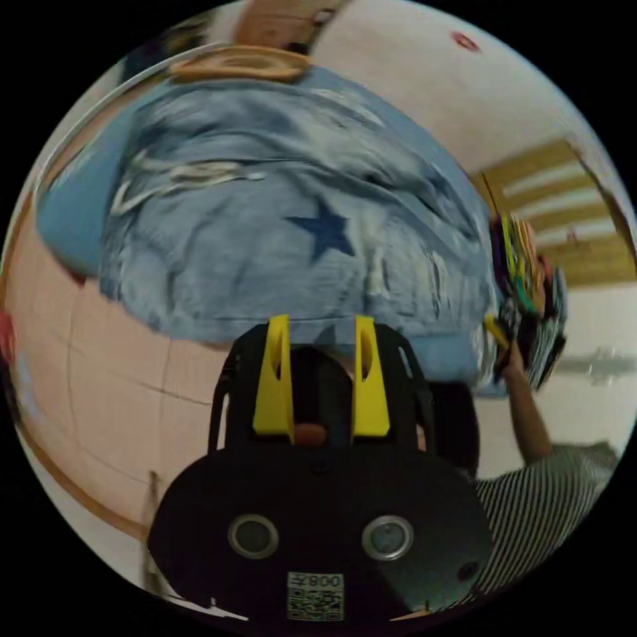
How far does pixel x=316, y=225 lie from the point of view of this shot? Use cm. A rough figure will do. Format: JSON
Answer:
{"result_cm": 24}
How far does pixel x=186, y=317 lie from the point of view of this shot? Use cm. A rough figure will do. Format: JSON
Answer:
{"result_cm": 18}
What depth would a depth sensor at the camera report for pixel x=215, y=235? Use cm. A rough figure will do. Format: JSON
Answer:
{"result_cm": 19}
Tell me the distance between the camera and pixel x=330, y=294. Use cm. A rough figure will do. Format: JSON
Answer:
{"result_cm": 25}
Pixel x=337, y=247 — depth? Use cm. A rough figure will do. Format: JSON
Answer:
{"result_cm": 25}
Next, the distance between pixel x=215, y=235 and pixel x=272, y=265. Use cm. A rough figure will do. Format: JSON
Answer:
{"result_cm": 8}
Tell me the distance between pixel x=242, y=205 and pixel x=316, y=225. Use cm. A rough figure will do. Format: JSON
Answer:
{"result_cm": 11}
